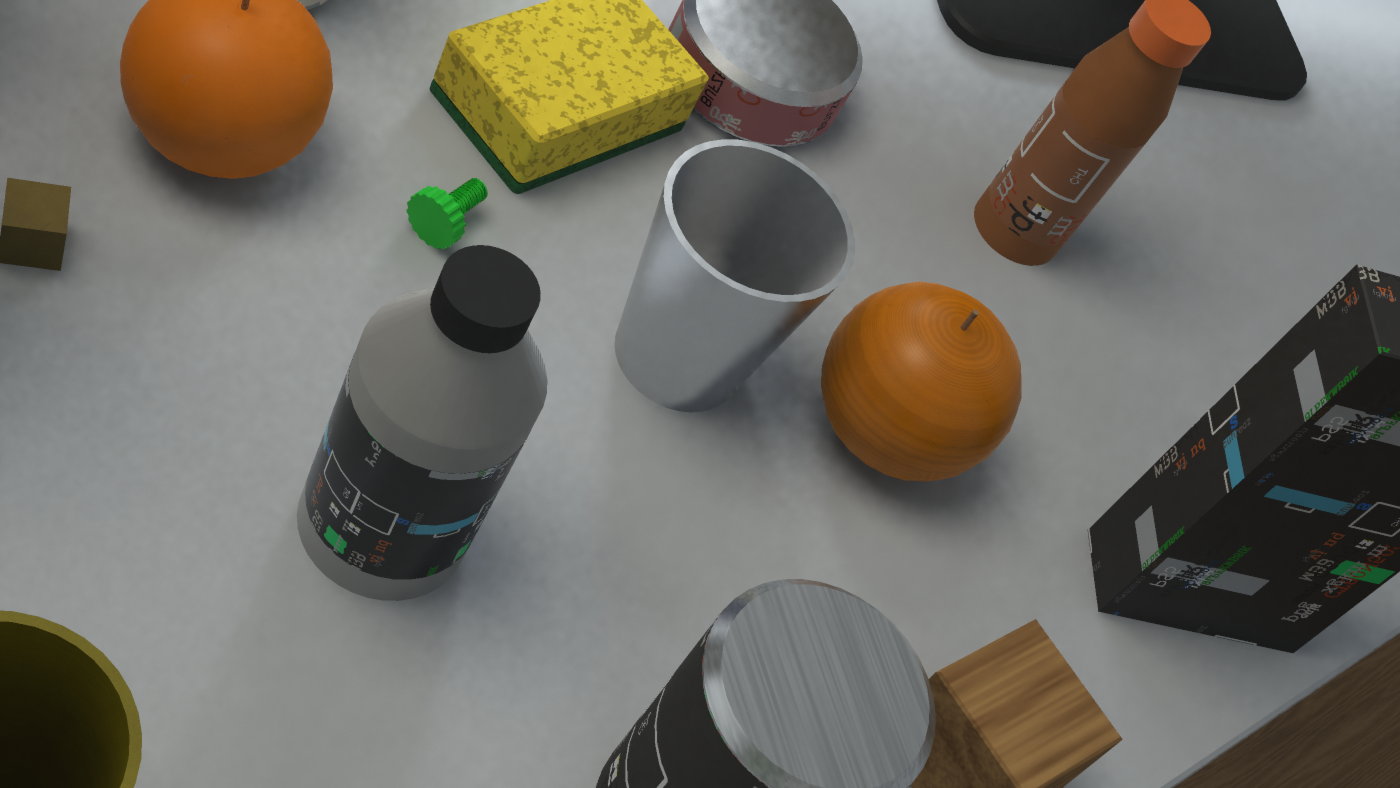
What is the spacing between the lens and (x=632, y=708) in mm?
652

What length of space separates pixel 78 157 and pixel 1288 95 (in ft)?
2.030

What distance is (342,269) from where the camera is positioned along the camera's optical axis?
0.714 m

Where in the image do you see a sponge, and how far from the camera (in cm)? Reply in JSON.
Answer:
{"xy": [565, 86], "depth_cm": 76.2}

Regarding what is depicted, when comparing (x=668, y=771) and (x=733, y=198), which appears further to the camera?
(x=733, y=198)

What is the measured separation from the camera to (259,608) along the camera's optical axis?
62.2 cm

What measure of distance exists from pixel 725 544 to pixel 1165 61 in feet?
0.873

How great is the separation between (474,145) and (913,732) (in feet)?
1.098

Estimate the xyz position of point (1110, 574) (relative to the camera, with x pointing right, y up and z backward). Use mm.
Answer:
(162, -71, -749)

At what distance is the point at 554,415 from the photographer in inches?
27.99

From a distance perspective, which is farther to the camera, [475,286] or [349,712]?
[349,712]

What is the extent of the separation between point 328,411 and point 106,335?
0.080m

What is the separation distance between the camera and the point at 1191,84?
3.195 ft

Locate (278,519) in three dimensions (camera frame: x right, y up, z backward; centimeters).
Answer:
(-14.3, -4.3, -64.4)

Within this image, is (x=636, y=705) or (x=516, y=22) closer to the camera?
(x=636, y=705)

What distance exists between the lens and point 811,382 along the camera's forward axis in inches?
30.20

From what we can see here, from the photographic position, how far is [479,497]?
1.972 feet

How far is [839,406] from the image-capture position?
0.721 metres
